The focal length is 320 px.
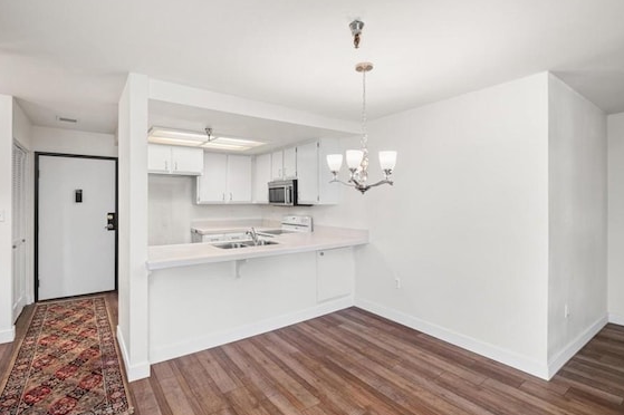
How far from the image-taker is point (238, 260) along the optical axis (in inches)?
127

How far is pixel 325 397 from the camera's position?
2379mm

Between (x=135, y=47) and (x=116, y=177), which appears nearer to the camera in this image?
(x=135, y=47)

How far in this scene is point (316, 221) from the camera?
494 centimetres

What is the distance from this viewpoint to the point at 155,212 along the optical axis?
5156mm

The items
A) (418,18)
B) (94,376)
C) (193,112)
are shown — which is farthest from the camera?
(193,112)

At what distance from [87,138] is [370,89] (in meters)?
4.11

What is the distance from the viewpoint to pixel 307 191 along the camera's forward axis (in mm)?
4532

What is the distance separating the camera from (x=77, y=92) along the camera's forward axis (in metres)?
2.91

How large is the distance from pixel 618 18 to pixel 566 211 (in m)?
1.64

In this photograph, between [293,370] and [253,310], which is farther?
[253,310]

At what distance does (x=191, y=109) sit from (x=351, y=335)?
2.79 meters

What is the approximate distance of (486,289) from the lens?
10.1 feet

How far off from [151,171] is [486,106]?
13.5 ft

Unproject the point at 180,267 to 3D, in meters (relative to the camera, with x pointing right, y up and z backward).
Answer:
(-1.20, -0.54, -2.88)

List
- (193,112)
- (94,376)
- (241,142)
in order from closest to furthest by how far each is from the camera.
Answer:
(94,376)
(193,112)
(241,142)

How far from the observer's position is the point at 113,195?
4745mm

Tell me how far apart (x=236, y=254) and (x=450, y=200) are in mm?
2180

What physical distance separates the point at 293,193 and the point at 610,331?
401cm

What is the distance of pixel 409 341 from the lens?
3.35 metres

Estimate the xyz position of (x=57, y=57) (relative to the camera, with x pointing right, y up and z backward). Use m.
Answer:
(-1.82, 1.07, -2.22)

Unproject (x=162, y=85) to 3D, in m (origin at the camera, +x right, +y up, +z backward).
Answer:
(-1.27, 1.04, -2.68)

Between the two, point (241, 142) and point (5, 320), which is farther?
point (241, 142)
